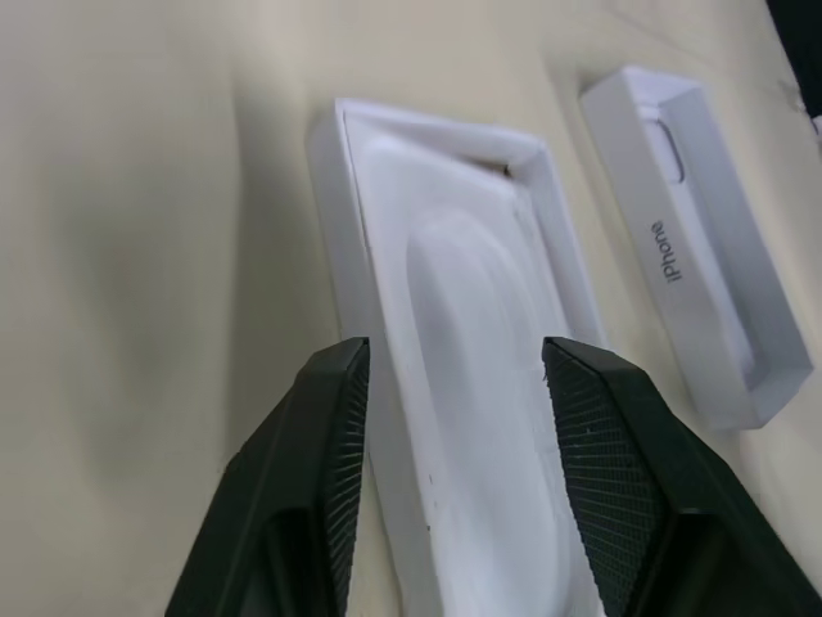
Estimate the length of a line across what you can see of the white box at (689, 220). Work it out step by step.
Actual size: about 18.0 cm
Endpoints: (629, 67), (767, 420)
Size in pixels = sqrt((767 - 629)^2 + (420 - 67)^2) = 379 px
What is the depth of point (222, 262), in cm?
12.3
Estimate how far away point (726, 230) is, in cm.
28.7
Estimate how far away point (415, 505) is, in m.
0.118
